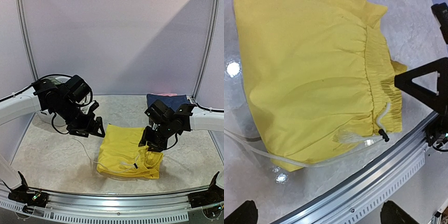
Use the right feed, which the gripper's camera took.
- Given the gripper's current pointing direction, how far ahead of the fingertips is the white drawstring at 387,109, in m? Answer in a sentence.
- The approach depth from the fingertips to the white drawstring at 387,109 is about 0.177 meters.
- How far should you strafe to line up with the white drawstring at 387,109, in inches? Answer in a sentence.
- The sideways correction needed to align the end effector with the white drawstring at 387,109 is 4.1 inches to the right.
